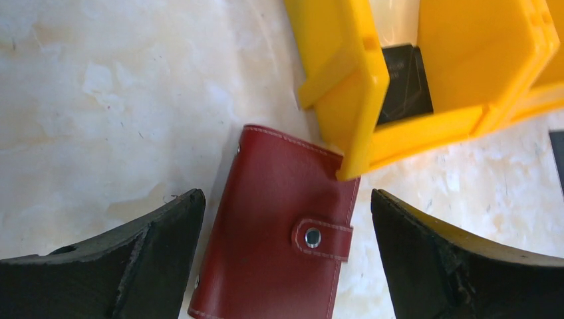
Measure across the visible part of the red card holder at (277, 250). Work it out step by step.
True size ≈ 7.6 cm
Edge pixels: (215, 218), (347, 257)
Size in pixels = sqrt((347 - 215)^2 + (257 - 218)^2) = 138 px
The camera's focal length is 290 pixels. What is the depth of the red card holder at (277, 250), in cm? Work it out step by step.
Depth = focal length * true size / size in pixels = 290 * 7.6 / 138 = 16.0 cm
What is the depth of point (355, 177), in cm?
16.9
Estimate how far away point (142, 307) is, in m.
0.09
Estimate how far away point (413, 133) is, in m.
0.16
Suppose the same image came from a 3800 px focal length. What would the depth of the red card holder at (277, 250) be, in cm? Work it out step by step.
Depth = focal length * true size / size in pixels = 3800 * 7.6 / 138 = 209.3 cm
